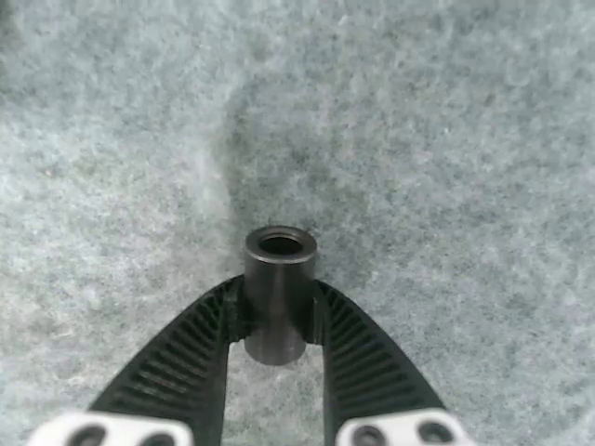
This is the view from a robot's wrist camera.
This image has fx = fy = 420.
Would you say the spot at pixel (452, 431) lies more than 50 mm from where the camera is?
yes
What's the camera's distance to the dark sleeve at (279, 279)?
106 mm
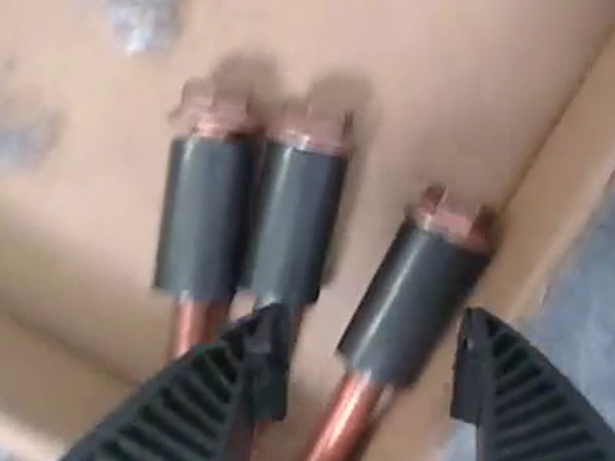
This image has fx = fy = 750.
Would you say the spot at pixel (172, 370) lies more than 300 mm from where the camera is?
no
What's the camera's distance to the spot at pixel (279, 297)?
165 mm
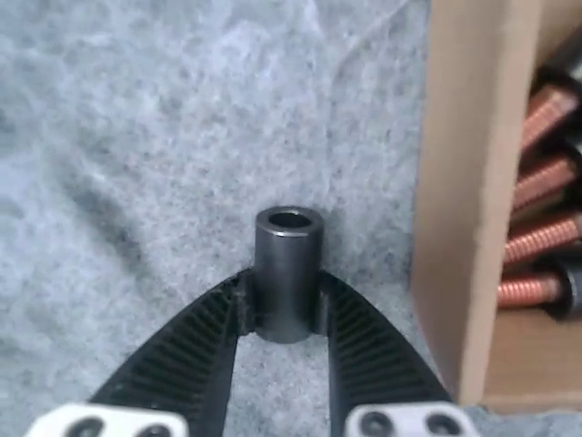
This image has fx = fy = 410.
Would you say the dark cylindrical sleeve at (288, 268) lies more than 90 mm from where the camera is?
yes
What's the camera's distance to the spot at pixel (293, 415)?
162 mm
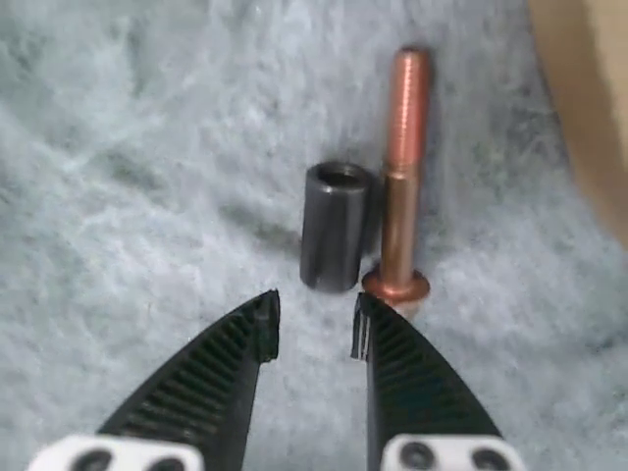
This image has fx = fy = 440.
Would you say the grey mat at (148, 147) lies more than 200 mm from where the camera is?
no
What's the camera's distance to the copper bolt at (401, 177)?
122 mm
